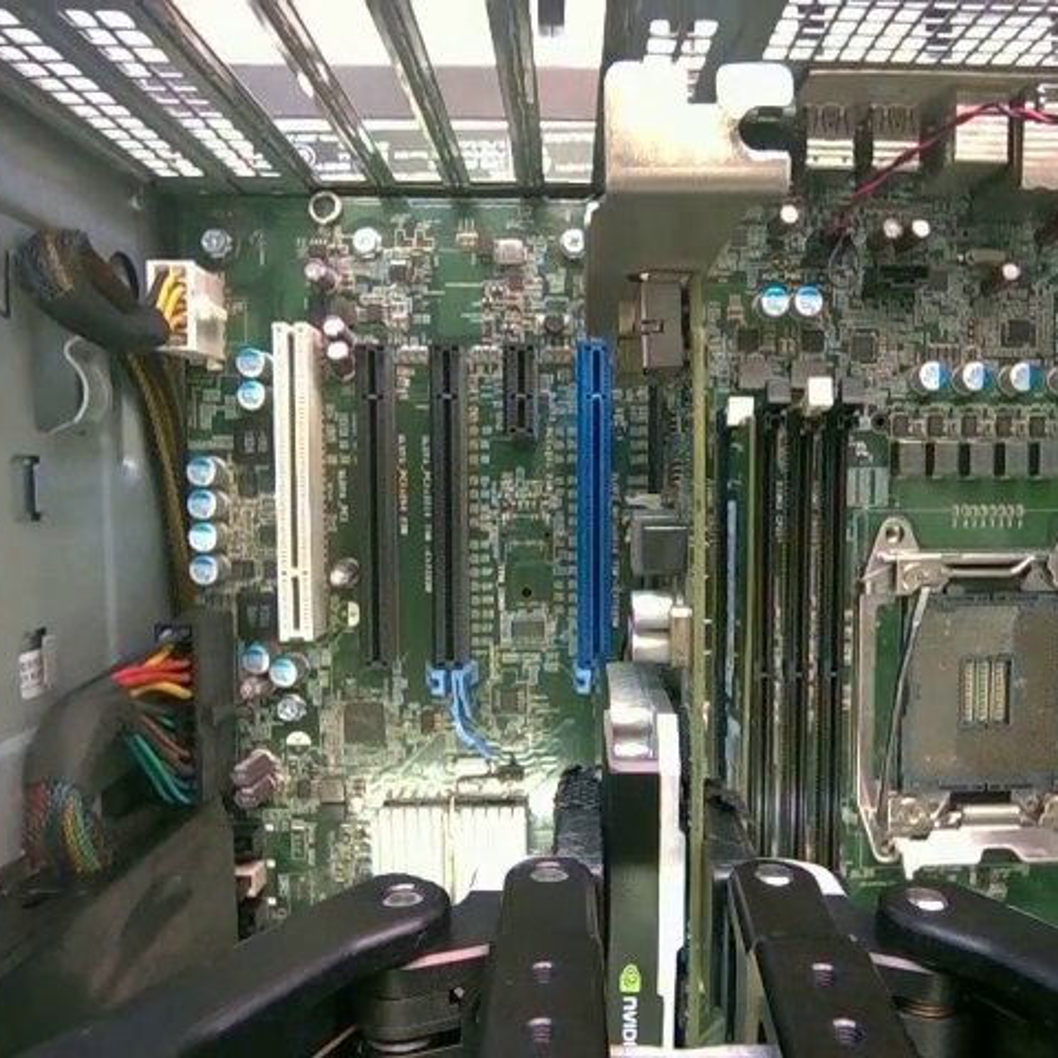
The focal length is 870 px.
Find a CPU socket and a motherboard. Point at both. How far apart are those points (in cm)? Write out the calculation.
CPU socket: pixel (984, 726), depth ≈ 25.6 cm
Motherboard: pixel (984, 505), depth ≈ 25.3 cm
Gap in the image plane ≈ 6.5 cm
Depth gap = 25.6 − 25.3 = 0.3 cm
Straight-line distance = √(gap in the image plane² + depth gap²) = √(6.5² + 0.3²) = 6.5 cm
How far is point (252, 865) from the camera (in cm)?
25.0
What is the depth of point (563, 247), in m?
0.24
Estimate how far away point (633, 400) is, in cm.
24.7
